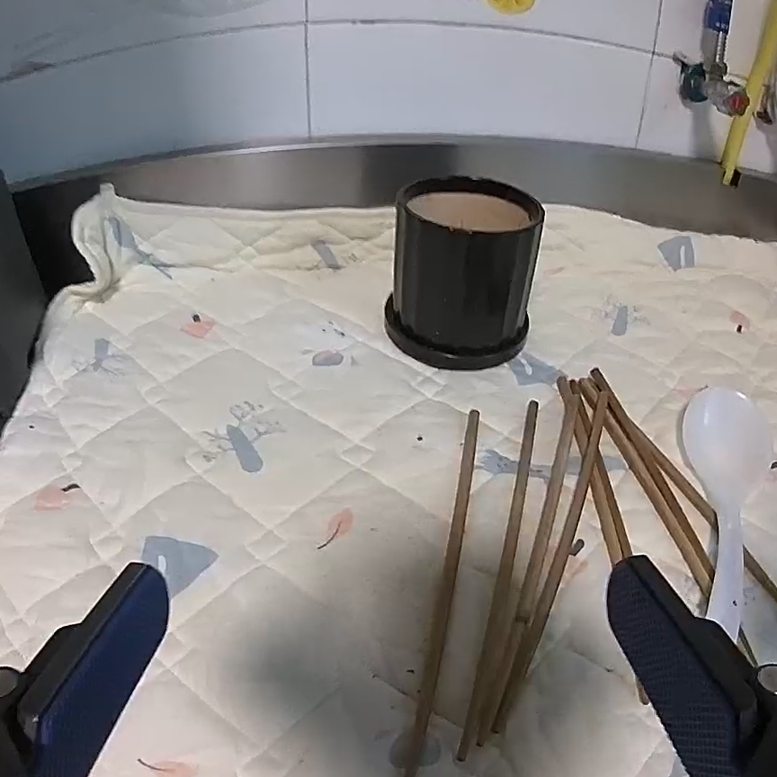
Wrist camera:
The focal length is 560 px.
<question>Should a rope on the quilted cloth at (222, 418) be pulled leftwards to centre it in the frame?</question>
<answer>no</answer>
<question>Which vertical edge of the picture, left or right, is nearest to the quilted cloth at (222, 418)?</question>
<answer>left</answer>
